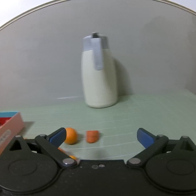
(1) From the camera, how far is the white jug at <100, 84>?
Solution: Around 0.376 m
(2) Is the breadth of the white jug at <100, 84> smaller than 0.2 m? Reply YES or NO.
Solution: YES
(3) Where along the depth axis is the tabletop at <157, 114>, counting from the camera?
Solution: Around 0.318 m
